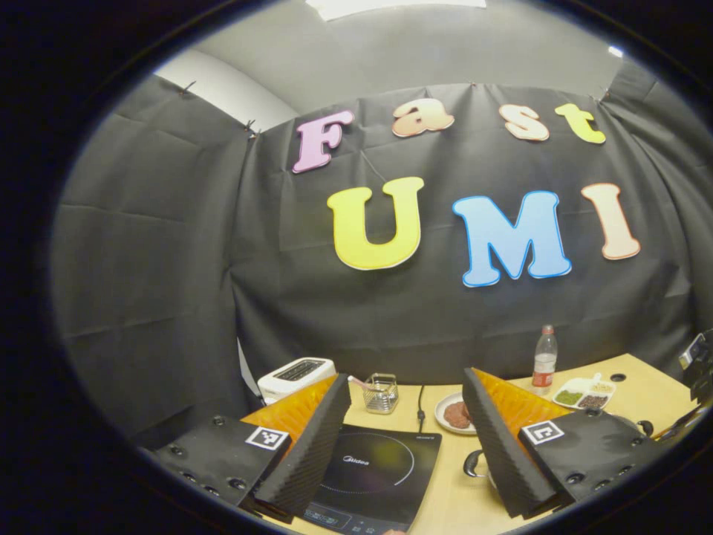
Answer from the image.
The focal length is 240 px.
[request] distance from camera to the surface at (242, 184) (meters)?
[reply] 1.043 m
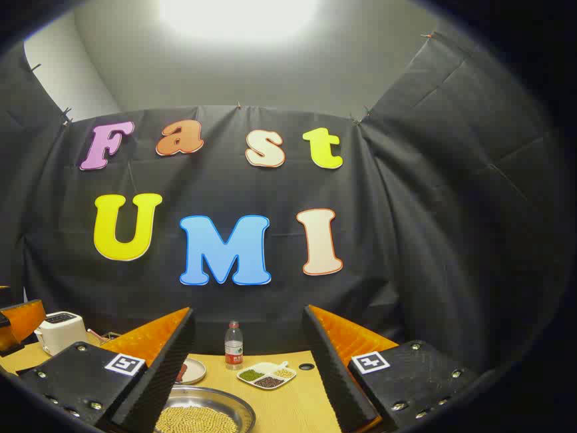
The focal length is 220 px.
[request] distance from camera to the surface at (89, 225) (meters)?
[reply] 0.608 m
